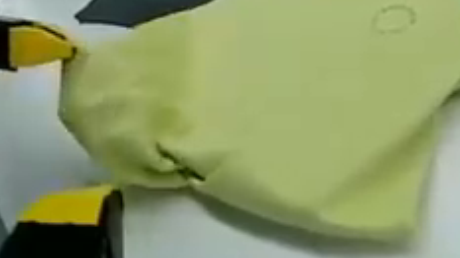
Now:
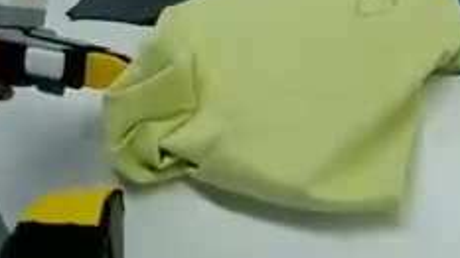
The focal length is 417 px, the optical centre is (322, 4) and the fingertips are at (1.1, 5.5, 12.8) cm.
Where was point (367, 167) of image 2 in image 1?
[379, 190]
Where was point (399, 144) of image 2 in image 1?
[414, 169]
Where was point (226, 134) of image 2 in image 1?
[234, 149]
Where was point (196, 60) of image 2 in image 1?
[205, 70]
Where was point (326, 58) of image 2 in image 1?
[340, 75]
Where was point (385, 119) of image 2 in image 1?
[400, 142]
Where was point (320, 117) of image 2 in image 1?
[333, 137]
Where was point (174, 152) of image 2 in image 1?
[178, 159]
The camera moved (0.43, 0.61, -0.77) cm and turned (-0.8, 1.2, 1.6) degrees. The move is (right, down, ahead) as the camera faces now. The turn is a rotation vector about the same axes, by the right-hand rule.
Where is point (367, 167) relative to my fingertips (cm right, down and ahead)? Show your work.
Same point in image 1: (379, 190)
Lens distortion: too large to triangulate
Depth by eye ≈ 19.0 cm
Right of the camera ≈ 2.2 cm
Down from the camera ≈ 7.9 cm
From the fingertips = (right, down, depth) − fingertips = (2.2, 7.9, 19.0) − (1.1, 5.5, 12.8) = (1.1, 2.4, 6.2) cm
Between the fingers? no
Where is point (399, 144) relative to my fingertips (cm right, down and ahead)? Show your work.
Same point in image 1: (414, 169)
Lens distortion: too large to triangulate
Depth by eye ≈ 19.9 cm
Right of the camera ≈ 3.9 cm
Down from the camera ≈ 7.1 cm
From the fingertips = (right, down, depth) − fingertips = (3.9, 7.1, 19.9) − (1.1, 5.5, 12.8) = (2.8, 1.6, 7.1) cm
Between the fingers? no
